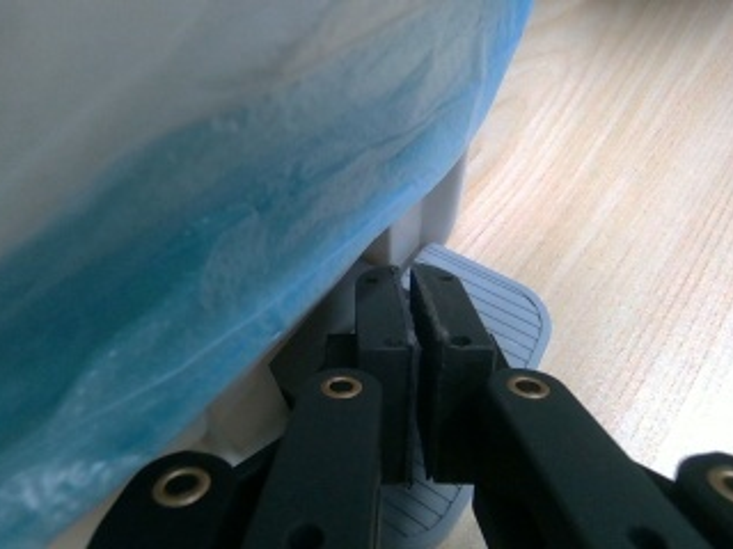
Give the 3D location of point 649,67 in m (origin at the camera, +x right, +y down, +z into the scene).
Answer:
(0.107, -0.079, 0.188)

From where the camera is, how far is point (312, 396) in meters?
0.067

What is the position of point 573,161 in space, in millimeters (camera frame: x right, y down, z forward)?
(67, -37, 162)

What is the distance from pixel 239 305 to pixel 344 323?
0.96 inches

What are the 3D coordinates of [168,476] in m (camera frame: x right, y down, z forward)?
(-0.023, 0.023, 0.056)

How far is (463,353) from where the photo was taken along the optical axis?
71 mm

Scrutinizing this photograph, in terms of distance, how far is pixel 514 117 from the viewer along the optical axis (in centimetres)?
17.8

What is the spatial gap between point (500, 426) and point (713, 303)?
0.096m

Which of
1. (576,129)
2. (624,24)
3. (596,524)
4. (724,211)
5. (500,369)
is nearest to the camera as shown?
(596,524)

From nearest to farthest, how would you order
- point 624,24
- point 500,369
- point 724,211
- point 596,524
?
point 596,524 < point 500,369 < point 724,211 < point 624,24

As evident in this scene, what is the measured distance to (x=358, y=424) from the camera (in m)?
0.061

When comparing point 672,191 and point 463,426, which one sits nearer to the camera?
point 463,426

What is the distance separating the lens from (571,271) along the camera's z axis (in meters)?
0.137

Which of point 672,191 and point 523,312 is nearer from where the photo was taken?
point 523,312

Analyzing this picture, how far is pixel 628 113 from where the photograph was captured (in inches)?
6.83

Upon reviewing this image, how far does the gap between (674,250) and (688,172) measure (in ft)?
0.110

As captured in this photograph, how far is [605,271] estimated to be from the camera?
13.6 cm

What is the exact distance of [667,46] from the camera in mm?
195

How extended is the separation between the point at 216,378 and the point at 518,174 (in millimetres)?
120

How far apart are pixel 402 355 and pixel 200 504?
34 mm

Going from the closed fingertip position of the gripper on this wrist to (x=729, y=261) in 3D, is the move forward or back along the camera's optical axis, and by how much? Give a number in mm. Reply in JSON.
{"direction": "forward", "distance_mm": 20}

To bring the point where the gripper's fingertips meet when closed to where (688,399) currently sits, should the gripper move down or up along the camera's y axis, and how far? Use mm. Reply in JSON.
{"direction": "down", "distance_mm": 21}

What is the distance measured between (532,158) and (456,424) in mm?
116

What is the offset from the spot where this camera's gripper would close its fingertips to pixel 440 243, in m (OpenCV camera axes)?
(0.013, -0.016, 0.028)

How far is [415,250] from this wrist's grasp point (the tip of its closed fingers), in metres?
0.016

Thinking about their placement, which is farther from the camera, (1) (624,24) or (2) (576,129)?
(1) (624,24)

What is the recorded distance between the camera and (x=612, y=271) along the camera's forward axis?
0.135 metres
